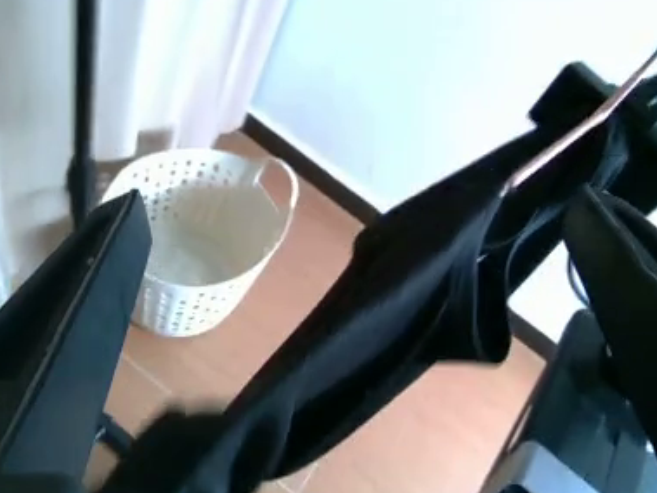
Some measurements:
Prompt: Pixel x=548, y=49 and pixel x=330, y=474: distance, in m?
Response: I'd say 1.090 m.

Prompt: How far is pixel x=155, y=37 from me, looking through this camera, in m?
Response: About 1.070 m from the camera.

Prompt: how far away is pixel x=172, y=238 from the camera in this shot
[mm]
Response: 1537 mm from the camera.

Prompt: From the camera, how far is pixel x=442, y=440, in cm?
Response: That's 148.9 cm.

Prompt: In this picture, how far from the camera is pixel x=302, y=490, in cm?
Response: About 129.1 cm from the camera.

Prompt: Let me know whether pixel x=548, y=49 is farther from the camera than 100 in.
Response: no

